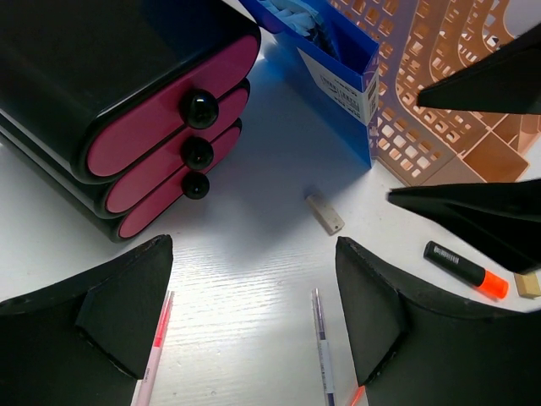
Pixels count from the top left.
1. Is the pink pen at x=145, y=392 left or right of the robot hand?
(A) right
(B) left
B
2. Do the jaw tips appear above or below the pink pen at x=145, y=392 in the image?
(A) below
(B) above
B
